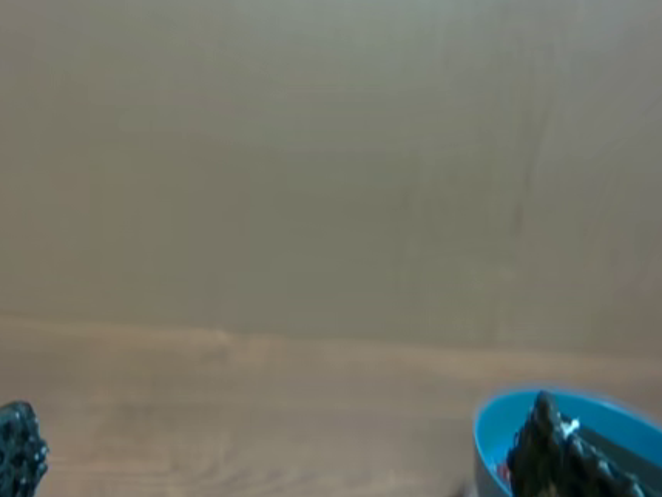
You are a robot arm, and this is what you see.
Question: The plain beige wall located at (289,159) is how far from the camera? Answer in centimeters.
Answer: 62.0 centimeters.

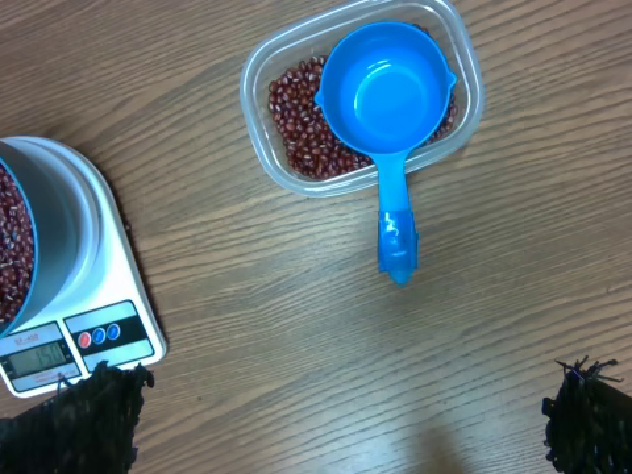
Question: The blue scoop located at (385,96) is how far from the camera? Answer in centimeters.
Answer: 32.0 centimeters.

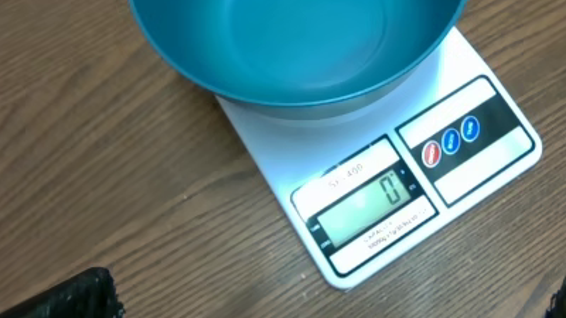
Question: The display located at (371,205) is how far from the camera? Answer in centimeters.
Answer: 25.9 centimeters.

